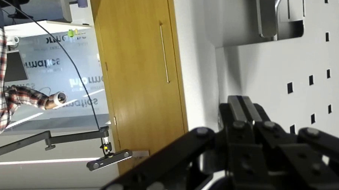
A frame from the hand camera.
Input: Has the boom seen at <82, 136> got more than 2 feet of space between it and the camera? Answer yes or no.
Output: yes
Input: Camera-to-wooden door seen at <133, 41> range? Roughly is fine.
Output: 10 feet
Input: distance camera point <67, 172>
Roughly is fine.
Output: 13 feet
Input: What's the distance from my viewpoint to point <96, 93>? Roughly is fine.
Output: 12 feet
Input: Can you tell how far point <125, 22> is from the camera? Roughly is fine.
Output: 10 feet
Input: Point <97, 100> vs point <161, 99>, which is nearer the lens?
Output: point <161, 99>
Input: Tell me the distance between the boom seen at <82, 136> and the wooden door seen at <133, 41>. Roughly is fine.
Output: 7 feet
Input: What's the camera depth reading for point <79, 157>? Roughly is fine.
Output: 13 feet
